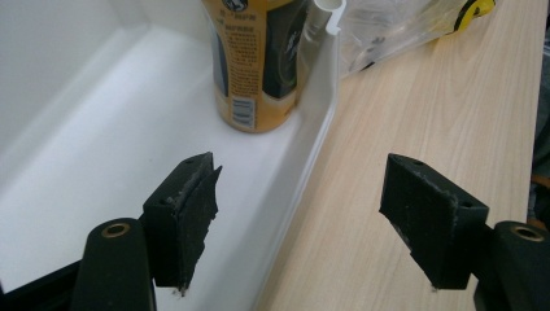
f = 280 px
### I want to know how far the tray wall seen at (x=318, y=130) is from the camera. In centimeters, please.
19.4 centimeters

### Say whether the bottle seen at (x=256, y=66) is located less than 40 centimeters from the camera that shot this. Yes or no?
yes

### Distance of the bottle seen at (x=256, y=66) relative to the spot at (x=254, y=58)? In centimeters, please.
0.6 centimeters

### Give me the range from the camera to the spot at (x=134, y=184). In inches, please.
7.7 inches

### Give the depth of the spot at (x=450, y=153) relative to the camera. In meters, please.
0.220 meters

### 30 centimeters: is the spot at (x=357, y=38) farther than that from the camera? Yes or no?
no

